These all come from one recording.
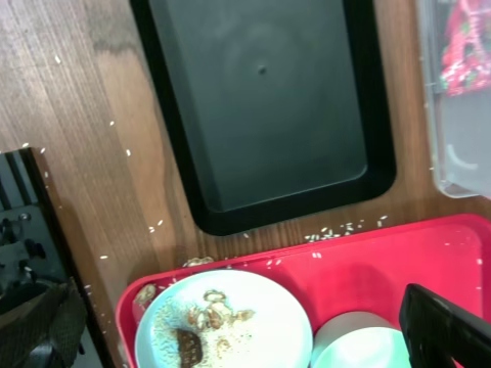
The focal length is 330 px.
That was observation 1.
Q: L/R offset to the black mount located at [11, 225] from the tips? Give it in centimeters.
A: 21.5 to the left
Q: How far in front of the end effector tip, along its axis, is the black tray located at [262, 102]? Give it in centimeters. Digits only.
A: 24.6
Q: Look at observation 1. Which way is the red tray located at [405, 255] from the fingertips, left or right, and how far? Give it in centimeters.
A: 17.7 to the right
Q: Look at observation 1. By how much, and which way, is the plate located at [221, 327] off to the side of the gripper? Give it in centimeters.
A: 2.2 to the left
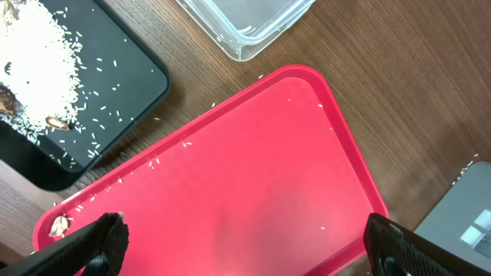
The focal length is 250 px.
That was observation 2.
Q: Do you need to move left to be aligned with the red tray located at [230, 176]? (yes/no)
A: yes
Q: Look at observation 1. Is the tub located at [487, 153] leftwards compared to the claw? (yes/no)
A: no
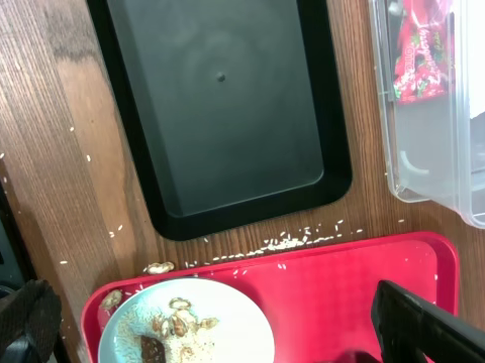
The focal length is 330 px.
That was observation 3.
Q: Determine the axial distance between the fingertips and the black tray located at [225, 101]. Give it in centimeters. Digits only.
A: 24.6
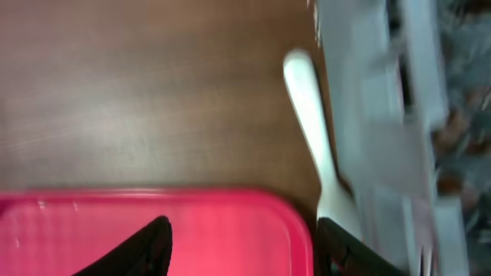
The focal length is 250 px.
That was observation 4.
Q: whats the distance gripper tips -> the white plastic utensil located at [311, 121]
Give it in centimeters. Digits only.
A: 12.2
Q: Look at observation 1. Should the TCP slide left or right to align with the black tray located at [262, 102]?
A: right
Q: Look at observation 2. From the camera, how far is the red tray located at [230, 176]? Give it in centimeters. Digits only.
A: 33.2
